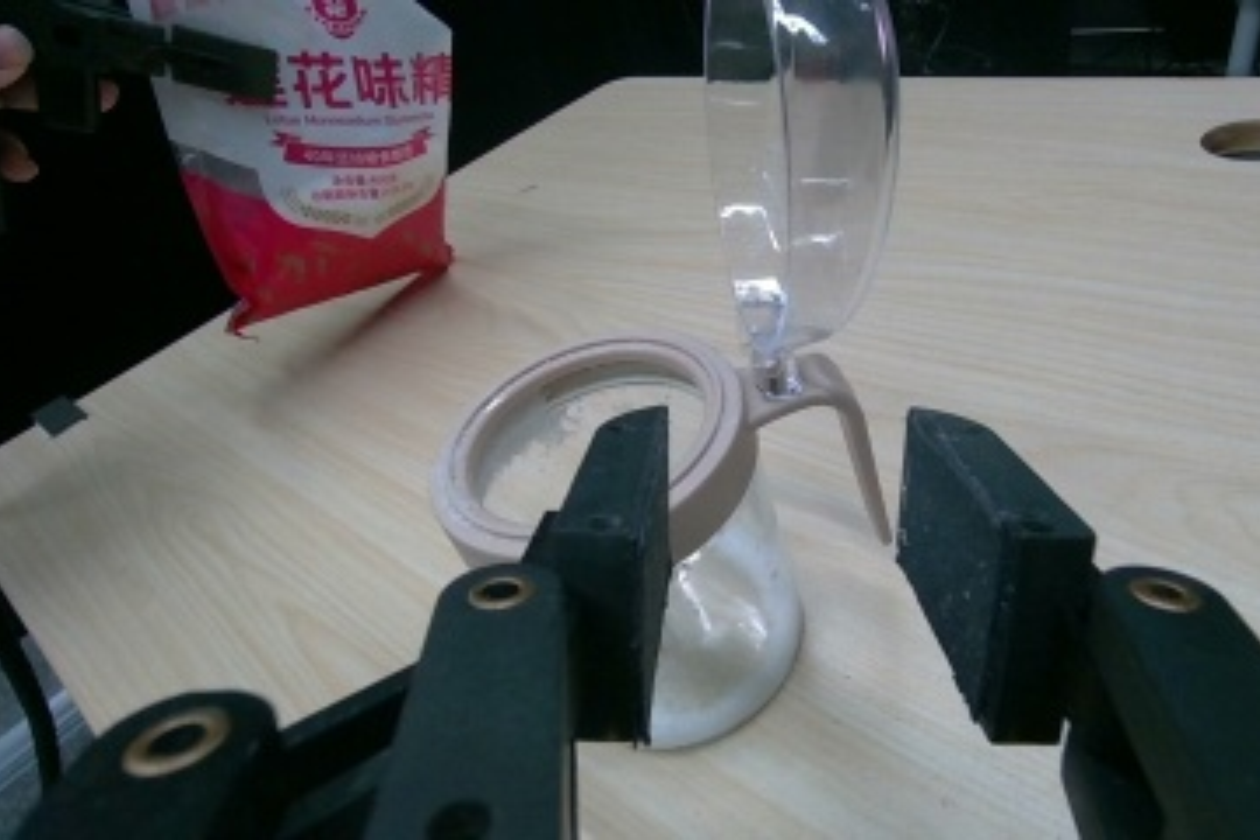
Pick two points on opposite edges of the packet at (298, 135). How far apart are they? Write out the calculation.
Real size ≈ 13.4 cm
Endpoints: (180, 169), (450, 92)
Size in pixels = √((450 - 180)² + (169 - 92)²) = 281 px
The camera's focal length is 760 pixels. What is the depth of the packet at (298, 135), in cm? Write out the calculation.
Distance from the camera = focal length · real size / size in pixels = 760 · 13.4 / 281 = 36.2 cm
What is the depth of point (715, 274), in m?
0.41
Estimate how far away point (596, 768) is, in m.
0.22
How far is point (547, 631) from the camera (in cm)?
6.4
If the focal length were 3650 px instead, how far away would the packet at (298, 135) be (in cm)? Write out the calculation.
Distance from the camera = focal length · real size / size in pixels = 3650 · 13.4 / 281 = 174.1 cm
